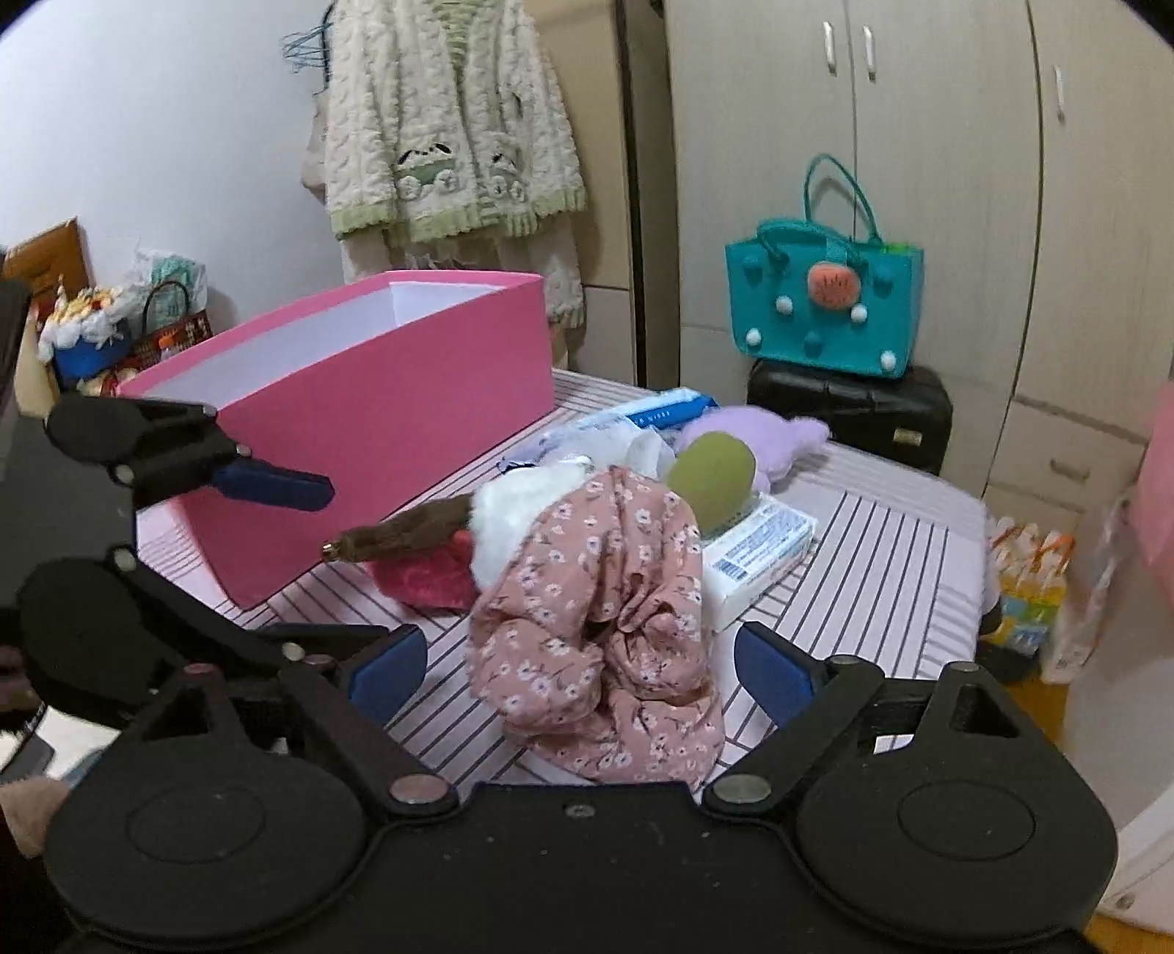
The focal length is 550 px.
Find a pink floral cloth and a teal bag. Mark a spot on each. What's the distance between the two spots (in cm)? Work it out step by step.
Pink floral cloth: pixel (588, 641), depth ≈ 16.9 cm
Teal bag: pixel (841, 329), depth ≈ 72.6 cm
Difference in the image plane ≈ 50.1 cm
Depth difference = 72.6 − 16.9 = 55.7 cm
Total distance = √(difference in the image plane² + depth difference²) = √(50.1² + 55.7²) = 74.9 cm
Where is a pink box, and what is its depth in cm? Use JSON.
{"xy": [376, 385], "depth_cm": 28.1}
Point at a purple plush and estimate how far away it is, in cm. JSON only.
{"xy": [776, 439], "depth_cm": 30.5}
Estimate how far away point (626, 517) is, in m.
0.175
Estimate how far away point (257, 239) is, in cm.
114.9
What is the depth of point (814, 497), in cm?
30.9
